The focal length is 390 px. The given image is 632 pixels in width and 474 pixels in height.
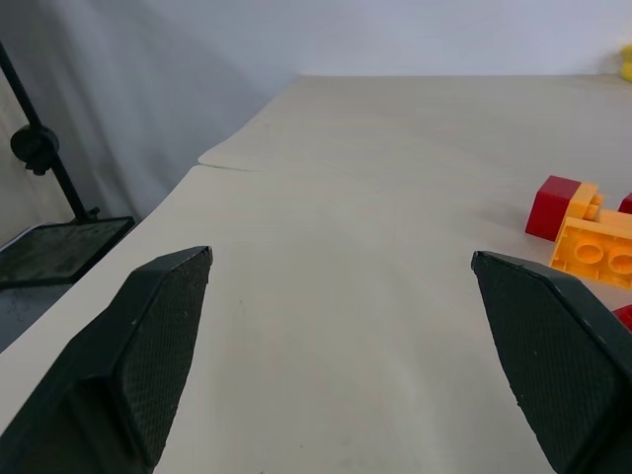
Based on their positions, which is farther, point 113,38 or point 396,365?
point 113,38

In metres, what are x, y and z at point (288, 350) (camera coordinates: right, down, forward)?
(-0.013, 0.055, 0.191)

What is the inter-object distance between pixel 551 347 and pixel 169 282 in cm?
7.2

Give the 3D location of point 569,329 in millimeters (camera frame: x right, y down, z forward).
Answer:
(44, 16, 67)

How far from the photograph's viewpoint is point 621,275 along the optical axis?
21.6cm

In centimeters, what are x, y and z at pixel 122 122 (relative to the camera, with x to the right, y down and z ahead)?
(-43.9, -26.3, 87.8)

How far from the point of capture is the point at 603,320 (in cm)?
6.4

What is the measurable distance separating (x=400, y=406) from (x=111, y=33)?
93.0 centimetres

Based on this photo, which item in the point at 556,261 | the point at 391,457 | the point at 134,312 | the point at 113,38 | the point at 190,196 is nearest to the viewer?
the point at 134,312

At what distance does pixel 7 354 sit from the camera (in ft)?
0.656

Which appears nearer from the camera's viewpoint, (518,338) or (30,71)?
(518,338)

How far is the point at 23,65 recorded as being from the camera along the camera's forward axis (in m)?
0.853

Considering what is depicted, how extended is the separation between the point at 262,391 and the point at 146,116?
0.847 meters

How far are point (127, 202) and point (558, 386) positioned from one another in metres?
1.067

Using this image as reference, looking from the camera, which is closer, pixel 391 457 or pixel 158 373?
pixel 158 373

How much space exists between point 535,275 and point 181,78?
87.9 centimetres

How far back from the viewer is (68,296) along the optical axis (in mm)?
239

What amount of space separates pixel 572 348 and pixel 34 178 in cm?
105.8

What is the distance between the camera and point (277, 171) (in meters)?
0.395

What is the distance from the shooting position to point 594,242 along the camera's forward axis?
8.46 inches

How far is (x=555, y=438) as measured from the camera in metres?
0.069

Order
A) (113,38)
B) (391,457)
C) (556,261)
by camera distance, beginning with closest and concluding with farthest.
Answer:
(391,457), (556,261), (113,38)

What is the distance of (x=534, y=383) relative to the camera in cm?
7.5
